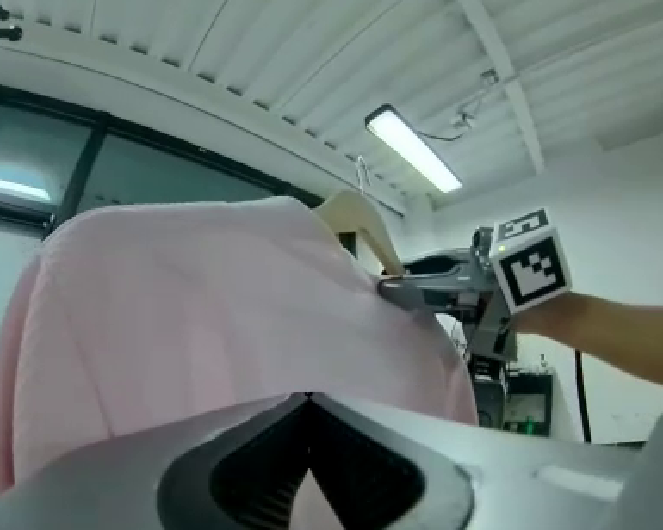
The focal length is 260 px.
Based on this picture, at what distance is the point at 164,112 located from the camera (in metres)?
1.46

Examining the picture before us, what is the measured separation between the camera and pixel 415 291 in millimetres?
265

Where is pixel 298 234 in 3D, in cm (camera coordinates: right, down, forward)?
(-2.5, -2.4, 19.8)

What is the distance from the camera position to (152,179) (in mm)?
1615

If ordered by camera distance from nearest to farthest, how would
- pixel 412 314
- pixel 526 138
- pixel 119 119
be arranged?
pixel 412 314 → pixel 119 119 → pixel 526 138

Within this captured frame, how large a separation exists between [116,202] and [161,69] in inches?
37.75

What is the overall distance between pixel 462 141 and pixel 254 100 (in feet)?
6.13

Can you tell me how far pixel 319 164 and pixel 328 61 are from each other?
0.87 metres

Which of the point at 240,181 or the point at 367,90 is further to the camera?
the point at 240,181

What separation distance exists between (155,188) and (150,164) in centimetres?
21.0

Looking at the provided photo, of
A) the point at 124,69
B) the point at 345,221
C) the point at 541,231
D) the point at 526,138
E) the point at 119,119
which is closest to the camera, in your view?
the point at 541,231

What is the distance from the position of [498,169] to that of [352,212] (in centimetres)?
307.8

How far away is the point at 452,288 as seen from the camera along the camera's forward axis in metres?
0.24

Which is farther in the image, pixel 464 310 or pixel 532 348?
pixel 532 348

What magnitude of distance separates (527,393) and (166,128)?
12.010 ft

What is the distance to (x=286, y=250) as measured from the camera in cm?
18.6

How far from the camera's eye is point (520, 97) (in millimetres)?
1443

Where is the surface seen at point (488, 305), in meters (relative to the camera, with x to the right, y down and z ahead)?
(0.149, 0.037, 0.226)

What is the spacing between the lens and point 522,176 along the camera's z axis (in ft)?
8.15

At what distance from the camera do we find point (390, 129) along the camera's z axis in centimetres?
153.0

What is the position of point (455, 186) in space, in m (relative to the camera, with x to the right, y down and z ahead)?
(1.109, -0.699, 2.174)

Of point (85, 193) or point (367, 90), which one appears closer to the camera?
point (85, 193)

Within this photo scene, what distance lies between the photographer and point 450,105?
1.84 m
